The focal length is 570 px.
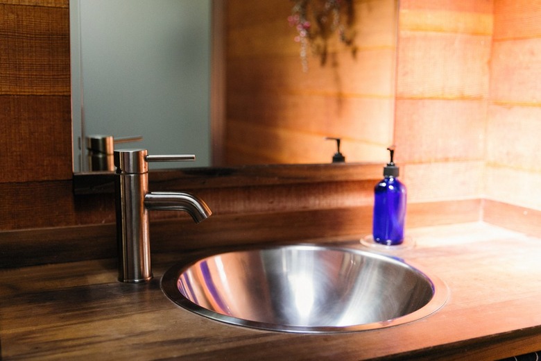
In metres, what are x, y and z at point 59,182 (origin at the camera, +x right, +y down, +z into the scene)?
(-0.44, 0.01, 1.21)

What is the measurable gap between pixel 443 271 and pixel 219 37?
72 cm

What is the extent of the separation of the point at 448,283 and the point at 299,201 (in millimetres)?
448

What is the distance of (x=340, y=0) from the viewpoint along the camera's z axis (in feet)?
4.75

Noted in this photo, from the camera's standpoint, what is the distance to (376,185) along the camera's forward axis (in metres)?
1.42

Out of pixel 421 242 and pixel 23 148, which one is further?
pixel 421 242

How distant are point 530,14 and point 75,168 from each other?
1.18m

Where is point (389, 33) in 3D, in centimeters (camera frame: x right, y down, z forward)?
(31, -38, 148)

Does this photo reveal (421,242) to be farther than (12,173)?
Yes

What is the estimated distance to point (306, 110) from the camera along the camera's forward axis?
1.46m

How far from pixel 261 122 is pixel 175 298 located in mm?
539

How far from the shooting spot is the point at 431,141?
157 centimetres

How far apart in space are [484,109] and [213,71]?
793 mm

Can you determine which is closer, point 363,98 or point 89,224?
point 89,224

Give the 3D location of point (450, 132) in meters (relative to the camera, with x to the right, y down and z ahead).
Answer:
(0.50, -0.13, 1.59)

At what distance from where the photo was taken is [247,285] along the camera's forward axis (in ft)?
4.09

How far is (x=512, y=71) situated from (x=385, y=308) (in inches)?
30.8

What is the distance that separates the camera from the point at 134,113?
1.26 metres

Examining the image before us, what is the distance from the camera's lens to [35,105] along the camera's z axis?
45.8 inches

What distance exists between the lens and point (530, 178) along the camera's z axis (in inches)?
59.1

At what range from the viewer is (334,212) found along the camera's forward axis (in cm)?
148
